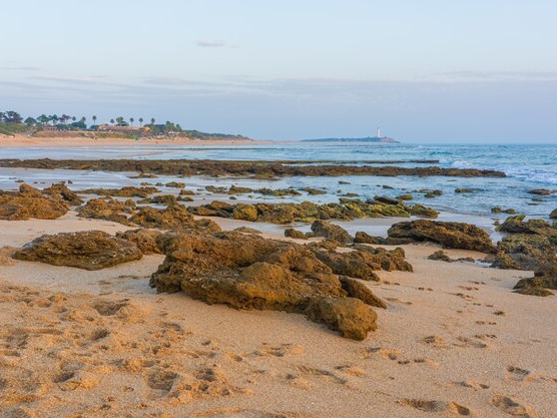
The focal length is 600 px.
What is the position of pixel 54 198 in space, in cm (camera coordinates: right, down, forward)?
(-583, -26, 1567)

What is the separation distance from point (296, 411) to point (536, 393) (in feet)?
5.88

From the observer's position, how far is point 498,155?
258ft

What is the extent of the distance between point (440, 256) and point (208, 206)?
741 centimetres

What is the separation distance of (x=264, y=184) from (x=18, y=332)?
79.5 ft

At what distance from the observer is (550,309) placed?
6791 millimetres

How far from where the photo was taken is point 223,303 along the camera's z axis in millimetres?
5771

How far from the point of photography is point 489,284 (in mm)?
8093

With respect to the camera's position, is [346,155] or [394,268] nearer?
[394,268]

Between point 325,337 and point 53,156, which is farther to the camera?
point 53,156

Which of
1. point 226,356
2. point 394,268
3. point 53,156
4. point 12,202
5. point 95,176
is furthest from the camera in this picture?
point 53,156

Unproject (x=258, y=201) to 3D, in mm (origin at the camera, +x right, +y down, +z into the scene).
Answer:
(-646, -232, 19993)

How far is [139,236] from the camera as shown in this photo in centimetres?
835

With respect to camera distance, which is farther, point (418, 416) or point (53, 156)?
point (53, 156)

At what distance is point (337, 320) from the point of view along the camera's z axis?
208 inches

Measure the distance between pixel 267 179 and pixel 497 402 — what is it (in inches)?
1129

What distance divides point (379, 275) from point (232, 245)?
2472mm

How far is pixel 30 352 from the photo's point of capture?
425cm

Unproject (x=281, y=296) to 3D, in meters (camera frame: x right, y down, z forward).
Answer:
(0.02, 0.82, 5.70)

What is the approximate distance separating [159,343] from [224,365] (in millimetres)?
650

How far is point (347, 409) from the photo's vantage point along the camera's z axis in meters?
3.79

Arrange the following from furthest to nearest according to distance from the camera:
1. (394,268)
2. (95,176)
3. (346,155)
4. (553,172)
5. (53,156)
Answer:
(346,155), (53,156), (553,172), (95,176), (394,268)

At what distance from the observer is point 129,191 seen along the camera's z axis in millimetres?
20139
